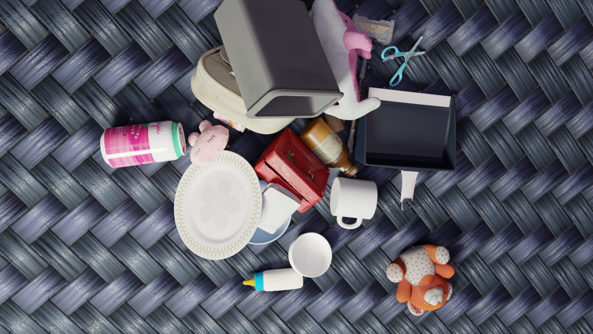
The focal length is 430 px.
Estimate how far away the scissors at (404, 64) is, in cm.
99.3
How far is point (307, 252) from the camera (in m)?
1.005
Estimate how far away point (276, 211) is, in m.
0.914
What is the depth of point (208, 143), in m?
0.924
